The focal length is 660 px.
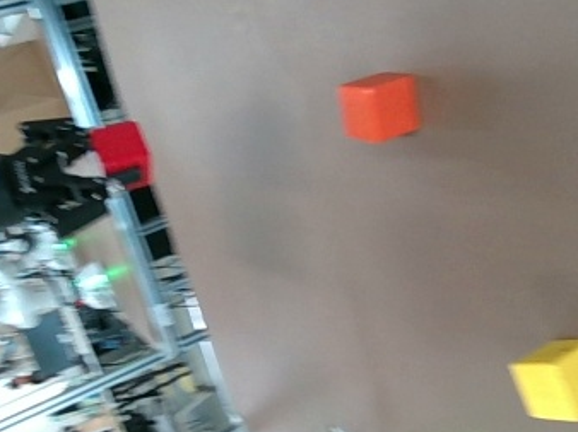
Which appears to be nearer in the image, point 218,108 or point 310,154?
point 310,154

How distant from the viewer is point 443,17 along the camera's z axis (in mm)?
532

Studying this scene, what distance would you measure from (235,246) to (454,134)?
65.9 cm

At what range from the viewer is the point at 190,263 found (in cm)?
146.5

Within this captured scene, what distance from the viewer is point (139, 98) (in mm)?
1354

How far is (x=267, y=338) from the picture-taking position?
118.6 cm

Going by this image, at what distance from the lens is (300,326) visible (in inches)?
40.51

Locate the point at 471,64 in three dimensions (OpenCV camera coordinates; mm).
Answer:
(142, -118, 523)

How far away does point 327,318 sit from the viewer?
926mm

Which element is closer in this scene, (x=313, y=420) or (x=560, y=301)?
(x=560, y=301)

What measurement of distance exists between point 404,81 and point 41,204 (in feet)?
1.116

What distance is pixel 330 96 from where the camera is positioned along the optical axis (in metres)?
0.718

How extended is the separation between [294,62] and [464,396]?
0.415 m

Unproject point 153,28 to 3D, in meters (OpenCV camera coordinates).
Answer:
(-0.224, -0.309, 1.133)

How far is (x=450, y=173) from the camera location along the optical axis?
0.587m

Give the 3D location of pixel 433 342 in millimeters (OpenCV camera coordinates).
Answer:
(157, 137, 705)

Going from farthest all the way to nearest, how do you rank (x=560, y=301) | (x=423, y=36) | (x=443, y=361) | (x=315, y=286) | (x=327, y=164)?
(x=315, y=286)
(x=327, y=164)
(x=443, y=361)
(x=423, y=36)
(x=560, y=301)

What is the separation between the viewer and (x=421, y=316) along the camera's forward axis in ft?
2.325

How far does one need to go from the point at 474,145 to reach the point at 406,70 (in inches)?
3.81

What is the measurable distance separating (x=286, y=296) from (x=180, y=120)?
373mm

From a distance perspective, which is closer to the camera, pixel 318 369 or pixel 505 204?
pixel 505 204

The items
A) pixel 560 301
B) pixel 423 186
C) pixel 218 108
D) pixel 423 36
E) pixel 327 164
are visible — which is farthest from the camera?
pixel 218 108

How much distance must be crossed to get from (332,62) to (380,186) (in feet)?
0.450
